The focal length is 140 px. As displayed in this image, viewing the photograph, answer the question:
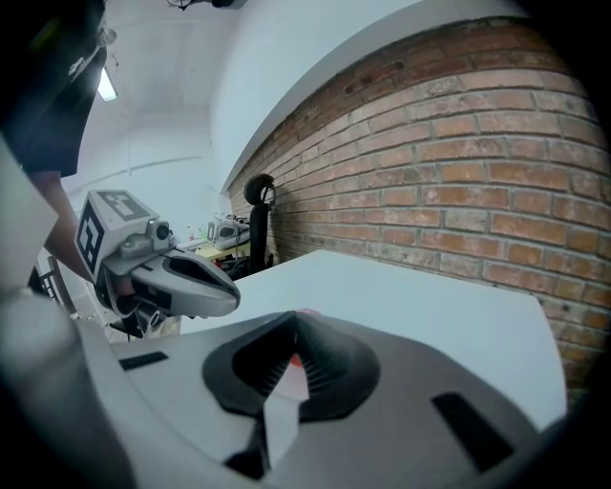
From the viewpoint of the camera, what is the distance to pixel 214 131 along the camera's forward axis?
158.2 centimetres

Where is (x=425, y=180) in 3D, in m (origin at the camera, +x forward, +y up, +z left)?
(0.298, 0.169, -0.328)

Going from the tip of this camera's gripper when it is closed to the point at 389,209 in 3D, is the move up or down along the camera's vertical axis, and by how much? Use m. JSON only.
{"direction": "up", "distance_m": 0.158}

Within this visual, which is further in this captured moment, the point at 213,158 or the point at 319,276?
the point at 213,158

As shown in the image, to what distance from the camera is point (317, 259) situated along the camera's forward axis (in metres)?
0.597

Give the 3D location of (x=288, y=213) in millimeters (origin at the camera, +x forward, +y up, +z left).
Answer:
(873, 183, 84)

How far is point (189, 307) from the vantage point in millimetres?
102

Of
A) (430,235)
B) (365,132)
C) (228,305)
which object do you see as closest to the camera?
(228,305)

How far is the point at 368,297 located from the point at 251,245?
525mm

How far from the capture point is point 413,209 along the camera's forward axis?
346 mm

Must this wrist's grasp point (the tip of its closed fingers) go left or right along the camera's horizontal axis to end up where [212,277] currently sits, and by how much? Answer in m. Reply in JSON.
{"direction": "left", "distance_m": 0.085}

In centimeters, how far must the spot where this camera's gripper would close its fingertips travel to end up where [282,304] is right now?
26.2

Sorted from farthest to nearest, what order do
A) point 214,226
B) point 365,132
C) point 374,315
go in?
point 214,226 > point 365,132 > point 374,315

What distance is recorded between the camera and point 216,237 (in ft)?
3.237

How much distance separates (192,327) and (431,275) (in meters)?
0.648

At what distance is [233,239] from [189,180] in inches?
68.37

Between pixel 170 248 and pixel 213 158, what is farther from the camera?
pixel 213 158

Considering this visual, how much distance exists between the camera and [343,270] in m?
0.470

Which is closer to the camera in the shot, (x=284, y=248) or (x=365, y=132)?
(x=365, y=132)

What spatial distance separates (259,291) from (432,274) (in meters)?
0.516

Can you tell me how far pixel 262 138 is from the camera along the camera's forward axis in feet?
2.535

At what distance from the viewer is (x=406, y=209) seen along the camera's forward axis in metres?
0.364

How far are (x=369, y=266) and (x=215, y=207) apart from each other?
2.428 metres

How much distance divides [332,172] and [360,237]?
28.0 cm

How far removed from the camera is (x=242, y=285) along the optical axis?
0.452 meters

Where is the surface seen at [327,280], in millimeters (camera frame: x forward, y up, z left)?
(427, -113, -77)

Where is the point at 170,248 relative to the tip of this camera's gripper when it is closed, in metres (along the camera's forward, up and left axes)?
(0.026, 0.047, 0.146)
